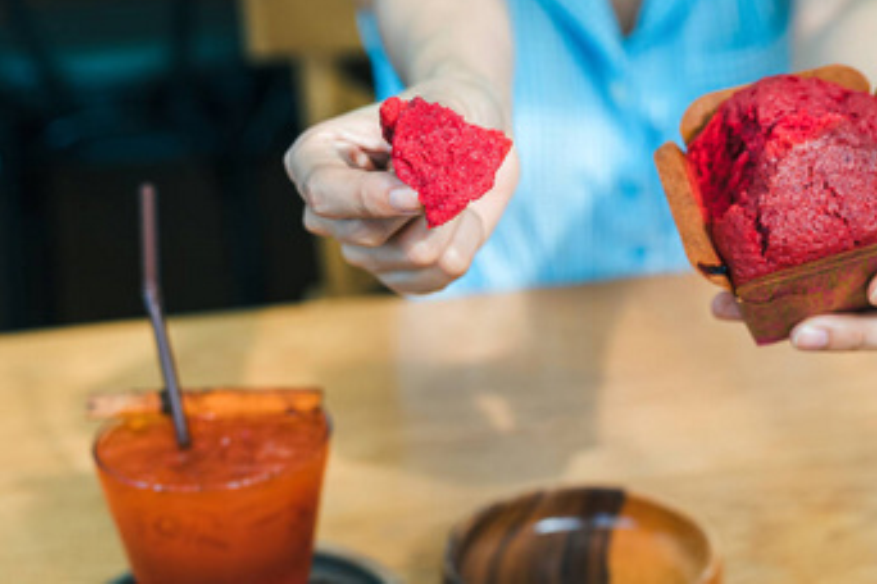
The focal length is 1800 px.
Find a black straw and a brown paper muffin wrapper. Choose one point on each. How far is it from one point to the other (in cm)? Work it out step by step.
Black straw: at (160, 313), depth ≈ 58.6 cm
Brown paper muffin wrapper: at (826, 272), depth ≈ 55.7 cm
Difference in the image plane ≈ 21.3 cm
Depth difference = 58.6 - 55.7 = 2.9 cm
Distance = √(difference in the image plane² + depth difference²) = √(21.3² + 2.9²) = 21.5 cm
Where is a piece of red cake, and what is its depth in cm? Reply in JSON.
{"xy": [803, 175], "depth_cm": 56.6}
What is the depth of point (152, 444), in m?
0.579
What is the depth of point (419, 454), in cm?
69.4
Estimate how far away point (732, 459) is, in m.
0.687
